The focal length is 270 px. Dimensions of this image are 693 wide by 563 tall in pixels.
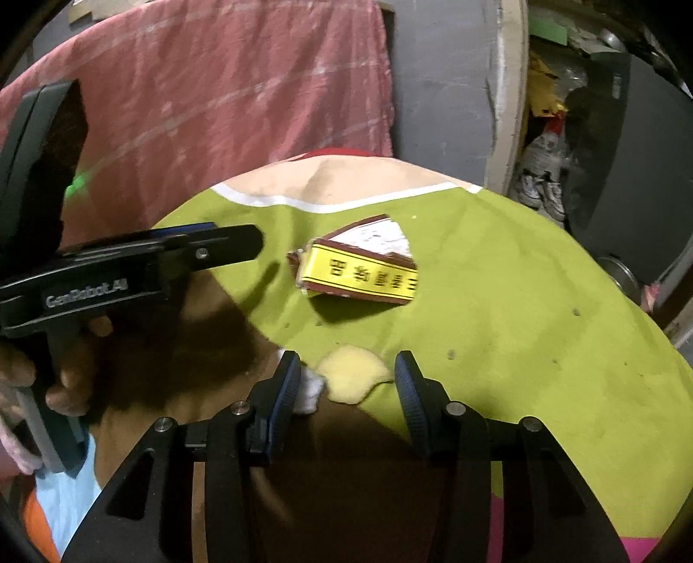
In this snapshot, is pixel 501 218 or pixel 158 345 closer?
pixel 158 345

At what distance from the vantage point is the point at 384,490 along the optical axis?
0.267ft

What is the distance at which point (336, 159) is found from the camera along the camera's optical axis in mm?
194

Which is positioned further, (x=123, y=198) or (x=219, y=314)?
(x=123, y=198)

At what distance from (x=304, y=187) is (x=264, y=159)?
0.457 feet

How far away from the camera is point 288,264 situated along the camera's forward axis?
0.16 m

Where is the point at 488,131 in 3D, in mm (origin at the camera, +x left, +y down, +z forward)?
(-285, -309, 401)

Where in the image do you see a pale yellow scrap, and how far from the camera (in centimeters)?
(353,375), 11.2 centimeters

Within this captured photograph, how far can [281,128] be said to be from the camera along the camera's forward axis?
267mm

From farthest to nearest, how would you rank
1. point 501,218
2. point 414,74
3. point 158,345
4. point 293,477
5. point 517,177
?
point 517,177 > point 414,74 > point 501,218 > point 158,345 > point 293,477

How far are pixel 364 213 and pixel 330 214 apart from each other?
23 mm

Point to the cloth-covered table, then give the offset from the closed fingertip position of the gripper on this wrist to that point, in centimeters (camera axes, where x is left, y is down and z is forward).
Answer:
(520,303), offset (-9.7, -2.8, -0.5)

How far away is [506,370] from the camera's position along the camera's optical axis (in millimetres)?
103

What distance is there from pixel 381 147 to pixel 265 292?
39.8cm

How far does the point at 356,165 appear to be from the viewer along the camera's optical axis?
0.639ft

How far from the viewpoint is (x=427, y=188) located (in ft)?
0.62

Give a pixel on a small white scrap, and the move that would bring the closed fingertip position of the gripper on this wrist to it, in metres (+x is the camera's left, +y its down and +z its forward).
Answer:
(309,390), offset (0.016, 0.009, -0.018)

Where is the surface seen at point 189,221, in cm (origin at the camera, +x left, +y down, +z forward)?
(11.8, -5.2, 17.5)

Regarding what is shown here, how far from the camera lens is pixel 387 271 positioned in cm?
12.5

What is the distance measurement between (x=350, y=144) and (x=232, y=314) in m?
0.34
